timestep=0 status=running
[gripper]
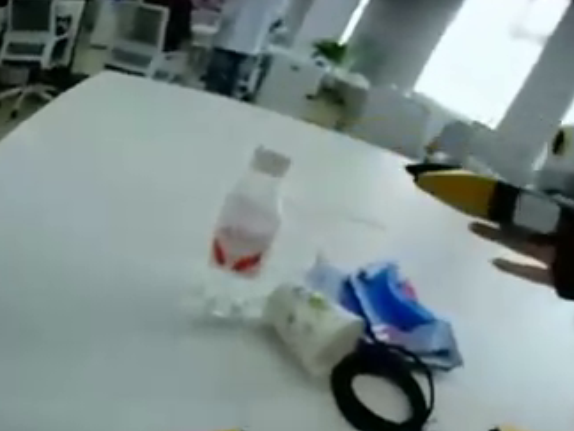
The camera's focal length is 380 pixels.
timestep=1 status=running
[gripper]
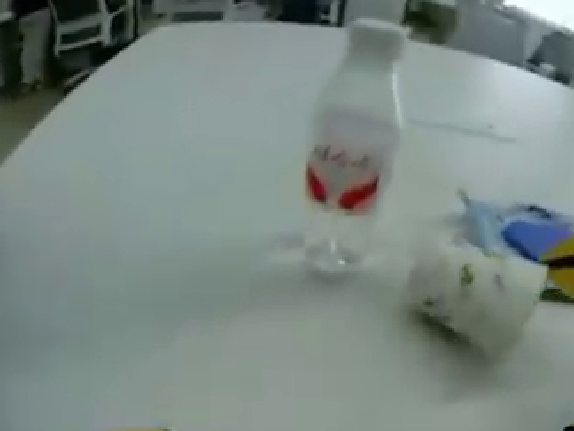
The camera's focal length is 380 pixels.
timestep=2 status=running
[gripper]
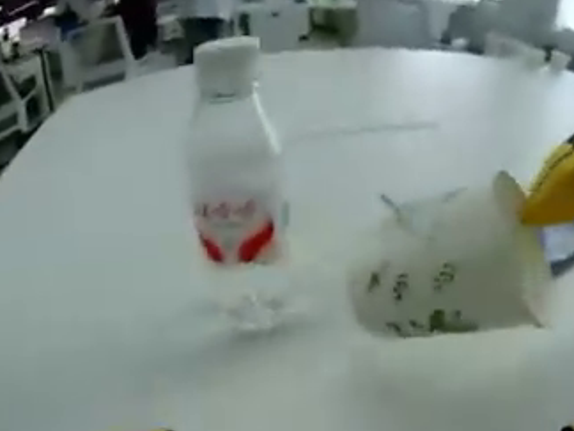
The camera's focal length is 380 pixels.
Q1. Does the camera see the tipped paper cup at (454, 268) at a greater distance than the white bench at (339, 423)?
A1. no

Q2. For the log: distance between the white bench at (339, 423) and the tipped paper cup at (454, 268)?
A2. 4.6 inches

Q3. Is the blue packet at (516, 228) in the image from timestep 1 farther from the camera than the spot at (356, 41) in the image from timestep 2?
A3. no

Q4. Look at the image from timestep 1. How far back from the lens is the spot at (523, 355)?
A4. 8.8 inches

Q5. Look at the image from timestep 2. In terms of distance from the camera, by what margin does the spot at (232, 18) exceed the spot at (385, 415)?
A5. 92.1 inches

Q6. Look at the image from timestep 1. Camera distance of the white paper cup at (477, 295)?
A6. 8.1 inches

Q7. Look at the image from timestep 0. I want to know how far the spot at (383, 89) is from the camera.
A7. 84.0 inches

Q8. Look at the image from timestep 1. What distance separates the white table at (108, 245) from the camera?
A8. 11.6 inches

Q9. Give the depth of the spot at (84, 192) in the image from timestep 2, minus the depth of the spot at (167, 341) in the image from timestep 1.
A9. 8.2 inches

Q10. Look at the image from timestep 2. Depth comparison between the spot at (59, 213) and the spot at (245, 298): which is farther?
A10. the spot at (59, 213)

